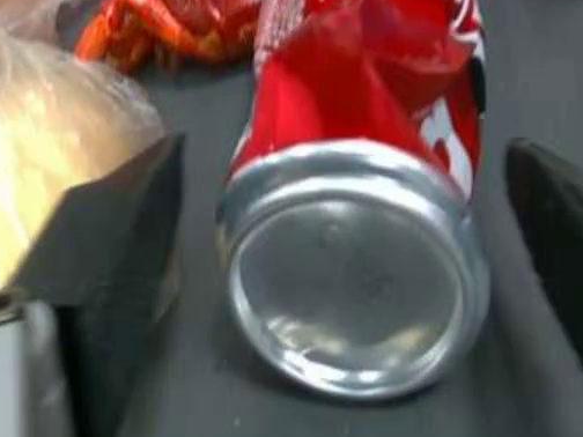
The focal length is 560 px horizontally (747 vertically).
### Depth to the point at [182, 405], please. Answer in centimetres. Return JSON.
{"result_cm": 14.8}

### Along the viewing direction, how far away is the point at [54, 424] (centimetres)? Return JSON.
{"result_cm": 8.7}

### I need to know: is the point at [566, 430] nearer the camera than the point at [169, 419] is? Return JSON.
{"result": true}

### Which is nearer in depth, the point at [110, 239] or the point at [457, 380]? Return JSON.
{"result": "point at [110, 239]"}

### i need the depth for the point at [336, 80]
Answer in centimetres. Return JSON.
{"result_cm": 11.7}

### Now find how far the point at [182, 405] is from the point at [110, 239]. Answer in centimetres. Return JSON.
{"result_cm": 5.7}

